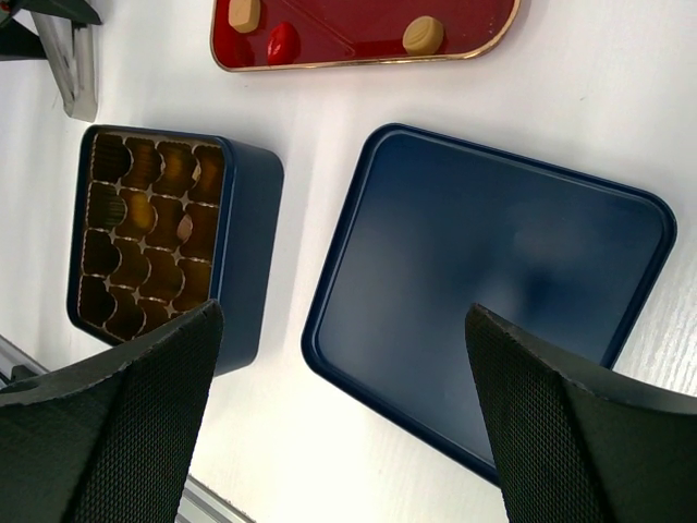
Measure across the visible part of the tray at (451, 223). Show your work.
Physical span ≈ 18.9 cm
Edge pixels: (328, 256), (617, 353)
Span in pixels = sqrt((617 - 328)^2 + (353 - 256)^2) = 305 px
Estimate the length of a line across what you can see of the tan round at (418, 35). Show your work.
Physical span ≈ 2.5 cm
Edge pixels: (403, 35), (443, 35)
Span in pixels = 443 - 403 = 40 px
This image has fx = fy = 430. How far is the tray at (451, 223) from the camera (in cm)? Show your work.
Distance = focal length * physical span / span in pixels = 430 * 18.9 / 305 = 26.6 cm
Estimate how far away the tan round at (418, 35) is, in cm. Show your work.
Distance = focal length * physical span / span in pixels = 430 * 2.5 / 40 = 26.9 cm
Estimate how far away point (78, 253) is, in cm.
38.6
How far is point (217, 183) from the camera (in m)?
0.314
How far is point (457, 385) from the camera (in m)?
0.272
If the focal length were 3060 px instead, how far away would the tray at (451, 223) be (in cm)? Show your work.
Distance = focal length * physical span / span in pixels = 3060 * 18.9 / 305 = 189.6 cm
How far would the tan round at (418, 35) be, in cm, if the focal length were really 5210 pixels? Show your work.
Distance = focal length * physical span / span in pixels = 5210 * 2.5 / 40 = 325.6 cm
